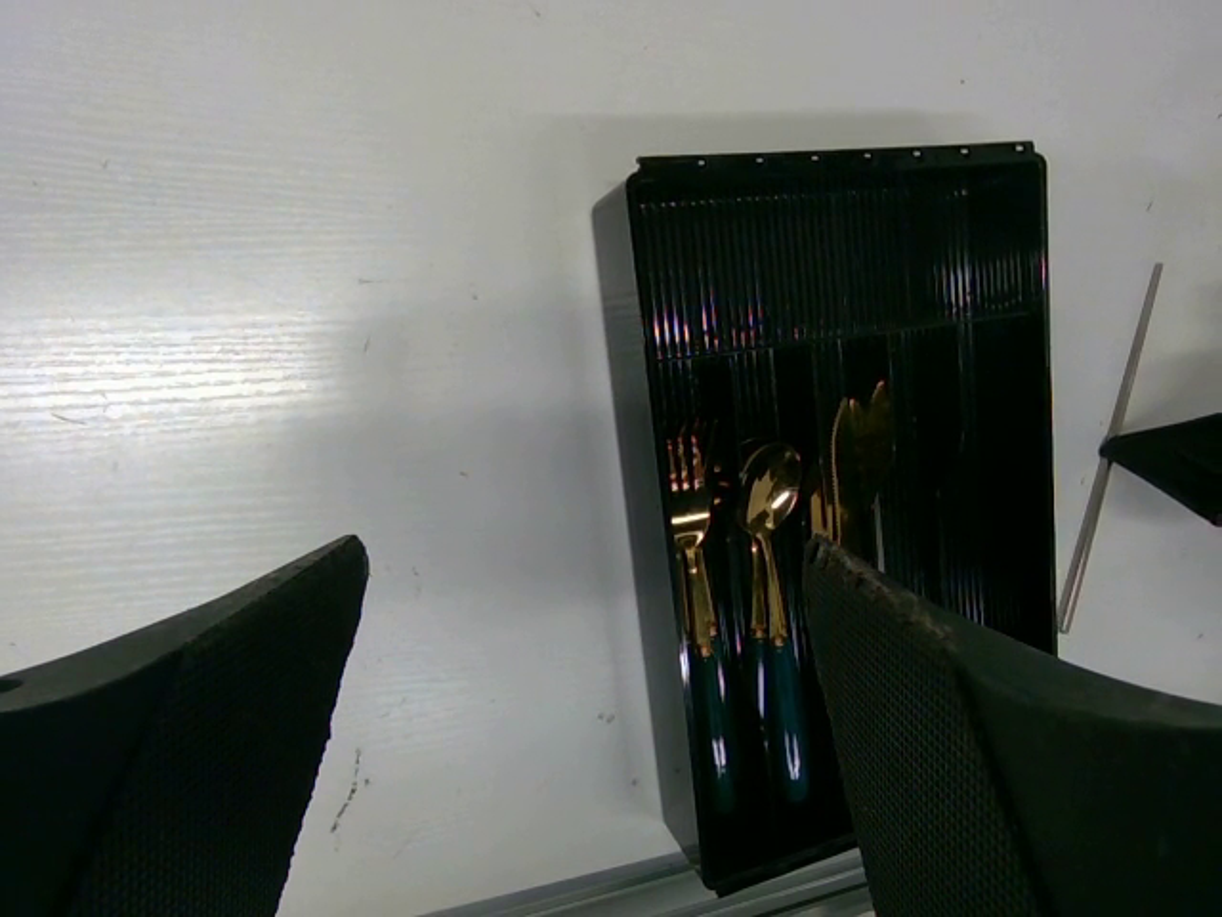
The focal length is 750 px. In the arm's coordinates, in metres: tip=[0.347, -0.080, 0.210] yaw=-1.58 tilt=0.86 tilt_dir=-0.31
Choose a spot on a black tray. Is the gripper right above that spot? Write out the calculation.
Black tray: at (791, 281)
Spot straight below the gripper: (455, 471)
Gap right in the picture ≈ 0.162 m
Gap up in the picture ≈ 0.091 m
Picture right, in the arm's axes = (cos(yaw), sin(yaw)) = (cos(-1.58), sin(-1.58)) = (-0.009, -1.000)
Picture up, in the arm's axes = (-sin(yaw), cos(yaw)) = (1.000, -0.009)
Move = gap right * picture right + gap up * picture up = 0.162 * (-0.009, -1.000) + 0.091 * (1.000, -0.009) = (0.090, -0.163) m
Goal = tip + move = (0.347, -0.080) + (0.090, -0.163) = (0.437, -0.243) m
Length of the move = sqrt(0.090^2 + (-0.163)^2) = 0.186 m
Lined up (within 0.02 m)? 0.186 >= 0.02, so no
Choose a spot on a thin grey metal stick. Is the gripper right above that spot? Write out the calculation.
Thin grey metal stick: at (1100, 478)
Spot straight below the gripper: (455, 471)
Gap right in the picture ≈ 0.393 m
Gap up in the picture ≈ -0.011 m
Picture right, in the arm's axes = (cos(yaw), sin(yaw)) = (cos(-1.58), sin(-1.58)) = (-0.009, -1.000)
Picture up, in the arm's axes = (-sin(yaw), cos(yaw)) = (1.000, -0.009)
Move = gap right * picture right + gap up * picture up = 0.393 * (-0.009, -1.000) + (-0.011) * (1.000, -0.009) = (-0.015, -0.393) m
Goal = tip + move = (0.347, -0.080) + (-0.015, -0.393) = (0.332, -0.473) m
Length of the move = sqrt((-0.015)^2 + (-0.393)^2) = 0.393 m
Lined up (within 0.02 m)? 0.393 >= 0.02, so no
